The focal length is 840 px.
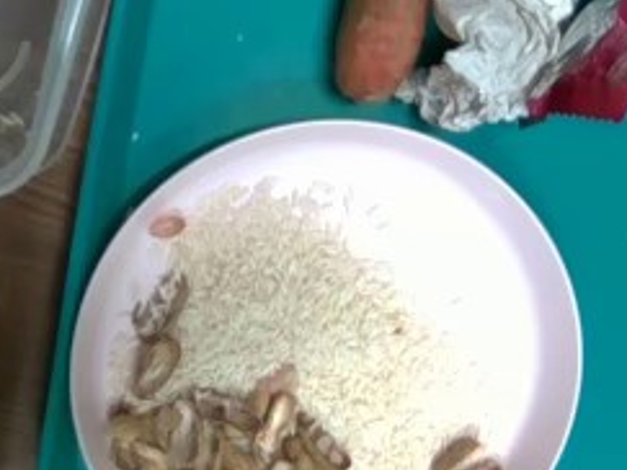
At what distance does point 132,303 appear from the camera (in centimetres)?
30.3

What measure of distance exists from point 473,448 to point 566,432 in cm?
3.4

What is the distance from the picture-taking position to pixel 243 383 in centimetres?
31.2

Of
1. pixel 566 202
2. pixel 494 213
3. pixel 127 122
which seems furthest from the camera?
pixel 566 202

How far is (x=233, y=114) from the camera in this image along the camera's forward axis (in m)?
0.31

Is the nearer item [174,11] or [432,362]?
[174,11]

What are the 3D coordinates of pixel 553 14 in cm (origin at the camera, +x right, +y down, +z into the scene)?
(7.6, -7.2, 29.6)

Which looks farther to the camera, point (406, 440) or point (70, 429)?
point (406, 440)

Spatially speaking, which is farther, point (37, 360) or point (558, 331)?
point (558, 331)

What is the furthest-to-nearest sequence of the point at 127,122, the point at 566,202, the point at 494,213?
the point at 566,202, the point at 494,213, the point at 127,122

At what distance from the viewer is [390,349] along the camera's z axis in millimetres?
326

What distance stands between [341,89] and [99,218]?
3.82 inches

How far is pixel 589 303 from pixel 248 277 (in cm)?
13.4

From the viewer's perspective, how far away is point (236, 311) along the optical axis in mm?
310

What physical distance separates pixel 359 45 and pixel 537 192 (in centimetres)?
9.5

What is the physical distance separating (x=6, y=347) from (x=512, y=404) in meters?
0.20

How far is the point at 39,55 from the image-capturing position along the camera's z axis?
286 millimetres

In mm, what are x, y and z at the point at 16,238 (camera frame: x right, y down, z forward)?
(-111, 1, 299)

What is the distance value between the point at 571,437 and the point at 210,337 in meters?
0.15

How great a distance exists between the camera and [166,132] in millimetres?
303

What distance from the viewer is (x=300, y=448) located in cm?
31.8

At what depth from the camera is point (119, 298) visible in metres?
0.30

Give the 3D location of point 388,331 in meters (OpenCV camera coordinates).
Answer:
(0.026, 0.036, 0.325)
